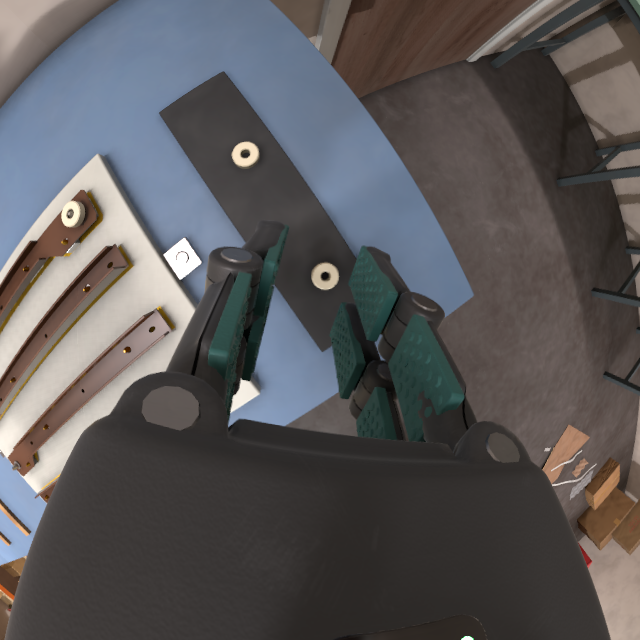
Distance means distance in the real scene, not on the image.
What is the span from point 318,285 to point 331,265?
0.054 feet

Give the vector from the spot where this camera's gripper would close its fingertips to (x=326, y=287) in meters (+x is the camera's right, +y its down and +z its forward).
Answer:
(0.008, -0.015, 0.086)

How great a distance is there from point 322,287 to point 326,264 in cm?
1.6

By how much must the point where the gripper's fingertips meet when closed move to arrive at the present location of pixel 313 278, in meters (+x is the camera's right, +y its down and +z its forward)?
(-0.001, -0.021, 0.084)

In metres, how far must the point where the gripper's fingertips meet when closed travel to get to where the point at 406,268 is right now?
0.128

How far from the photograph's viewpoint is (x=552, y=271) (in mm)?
1144

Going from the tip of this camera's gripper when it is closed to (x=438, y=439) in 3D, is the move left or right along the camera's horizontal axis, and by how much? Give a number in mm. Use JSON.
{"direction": "right", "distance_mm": 29}

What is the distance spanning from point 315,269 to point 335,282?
0.017m

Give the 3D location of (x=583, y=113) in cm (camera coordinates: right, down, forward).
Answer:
(146.5, -114.8, 98.9)

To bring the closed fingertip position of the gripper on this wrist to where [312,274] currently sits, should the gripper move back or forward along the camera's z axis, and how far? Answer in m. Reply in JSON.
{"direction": "forward", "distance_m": 0.084}

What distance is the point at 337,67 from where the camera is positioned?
0.588 metres

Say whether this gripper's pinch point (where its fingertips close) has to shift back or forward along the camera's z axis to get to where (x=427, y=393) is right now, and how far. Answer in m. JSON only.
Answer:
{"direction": "back", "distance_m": 0.061}

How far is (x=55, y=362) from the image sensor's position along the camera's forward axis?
197mm

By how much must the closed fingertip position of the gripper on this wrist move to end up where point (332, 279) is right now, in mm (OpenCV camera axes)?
(12, -21, 85)

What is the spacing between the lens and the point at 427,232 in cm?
22.6

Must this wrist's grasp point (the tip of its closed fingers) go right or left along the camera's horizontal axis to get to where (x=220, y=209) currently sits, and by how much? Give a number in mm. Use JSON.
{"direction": "left", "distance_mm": 68}

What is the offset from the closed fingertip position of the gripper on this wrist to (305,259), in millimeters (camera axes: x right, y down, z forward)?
(-7, -36, 88)

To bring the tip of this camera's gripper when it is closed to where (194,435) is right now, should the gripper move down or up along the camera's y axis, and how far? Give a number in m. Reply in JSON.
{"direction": "down", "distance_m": 0.022}

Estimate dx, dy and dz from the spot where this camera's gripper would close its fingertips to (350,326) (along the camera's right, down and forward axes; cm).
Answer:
(1.7, 1.0, 0.3)

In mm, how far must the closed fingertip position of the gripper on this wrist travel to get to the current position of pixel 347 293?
101
